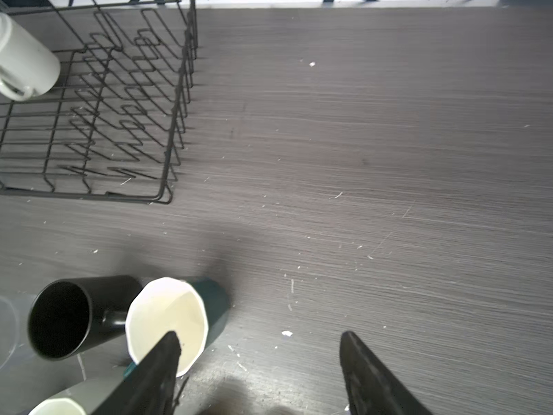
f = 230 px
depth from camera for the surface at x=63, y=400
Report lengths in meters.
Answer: Roughly 0.215 meters from the viewpoint.
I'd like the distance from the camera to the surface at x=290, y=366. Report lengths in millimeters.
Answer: 299 millimeters from the camera.
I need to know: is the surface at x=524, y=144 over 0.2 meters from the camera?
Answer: yes
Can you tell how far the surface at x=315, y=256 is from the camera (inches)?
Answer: The depth is 12.8 inches.
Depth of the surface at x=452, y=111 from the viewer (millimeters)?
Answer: Close to 351 millimeters.
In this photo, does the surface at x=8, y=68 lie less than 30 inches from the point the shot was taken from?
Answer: yes
